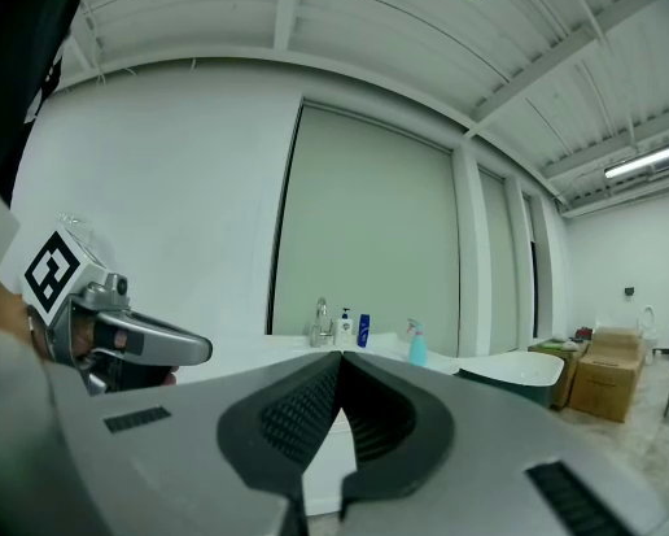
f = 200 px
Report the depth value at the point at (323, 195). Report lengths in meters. 1.3
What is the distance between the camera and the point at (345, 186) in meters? 1.3
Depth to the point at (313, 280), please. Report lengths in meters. 1.2
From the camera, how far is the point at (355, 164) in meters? 1.4
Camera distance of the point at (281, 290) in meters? 1.1
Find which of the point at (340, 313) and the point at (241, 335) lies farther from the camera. point at (340, 313)
